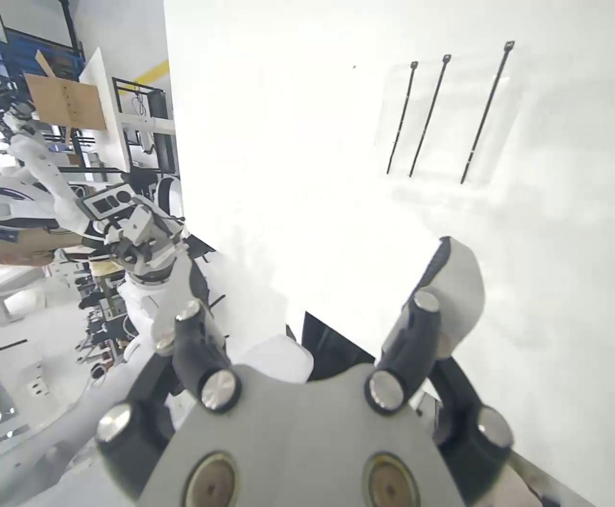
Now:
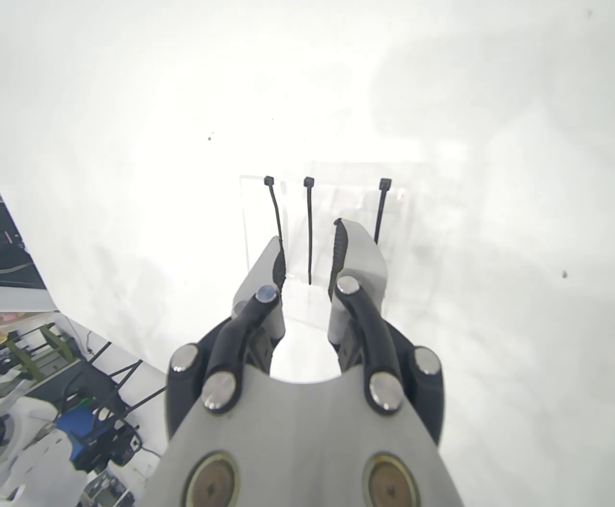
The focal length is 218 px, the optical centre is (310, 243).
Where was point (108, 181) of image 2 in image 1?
[262, 113]
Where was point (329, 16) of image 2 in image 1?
out of view
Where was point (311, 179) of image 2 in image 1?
[449, 56]
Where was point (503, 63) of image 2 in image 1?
out of view
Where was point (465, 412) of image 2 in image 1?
[535, 297]
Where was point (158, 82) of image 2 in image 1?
[327, 29]
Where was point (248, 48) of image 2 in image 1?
out of view
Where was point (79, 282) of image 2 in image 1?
[210, 202]
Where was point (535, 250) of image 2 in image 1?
out of view
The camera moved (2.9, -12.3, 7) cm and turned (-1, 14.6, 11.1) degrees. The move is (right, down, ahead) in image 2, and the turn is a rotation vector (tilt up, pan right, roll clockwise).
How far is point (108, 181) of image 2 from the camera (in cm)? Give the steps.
Match in image 1: (262, 113)
Lens distortion: small
Corrected for the turn = (262, 113) rotated by (1, -14.6, -11.1) degrees = (169, 112)
Shift in y = 112 - 181 = -69 px
Pixels from centre = 112 - 243 = -131 px
Depth = (focal length * move down - pixels from centre * move ahead) / shift = (218 * (-12.3) - (-131) * 7) / (-69) = (-2681.4 - (-917)) / (-69) = -1764.4 / (-69) = 25.6 cm
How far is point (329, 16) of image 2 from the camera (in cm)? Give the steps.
Match in image 1: out of view, so can't triangulate
Depth: about 11.4 cm
